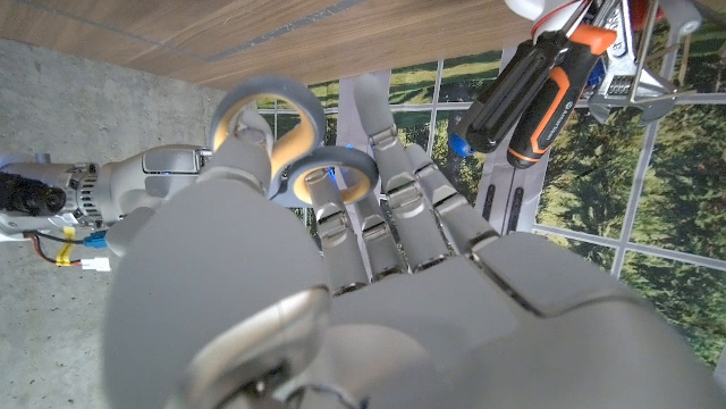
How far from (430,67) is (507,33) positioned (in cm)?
16.0

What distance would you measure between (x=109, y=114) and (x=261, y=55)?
407 millimetres

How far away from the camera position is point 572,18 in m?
0.174

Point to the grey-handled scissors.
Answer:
[285, 136]

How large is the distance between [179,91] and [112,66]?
142 millimetres

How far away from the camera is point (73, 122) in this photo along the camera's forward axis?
0.555m

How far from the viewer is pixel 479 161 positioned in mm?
506

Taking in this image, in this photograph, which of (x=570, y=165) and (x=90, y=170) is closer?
(x=90, y=170)

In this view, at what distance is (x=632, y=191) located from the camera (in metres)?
0.381

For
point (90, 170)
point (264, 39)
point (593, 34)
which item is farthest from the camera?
point (264, 39)

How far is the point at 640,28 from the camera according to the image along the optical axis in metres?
0.208

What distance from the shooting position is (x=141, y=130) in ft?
2.144

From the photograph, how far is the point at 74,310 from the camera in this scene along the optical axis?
1.908 feet

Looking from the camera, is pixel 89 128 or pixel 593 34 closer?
pixel 593 34

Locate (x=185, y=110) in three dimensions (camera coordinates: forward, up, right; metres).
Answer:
(0.734, 0.265, -0.500)

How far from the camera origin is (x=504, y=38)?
43.3cm

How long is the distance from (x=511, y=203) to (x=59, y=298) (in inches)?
38.15

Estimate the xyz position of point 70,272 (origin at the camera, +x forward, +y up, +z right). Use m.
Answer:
(0.570, -0.128, -0.646)
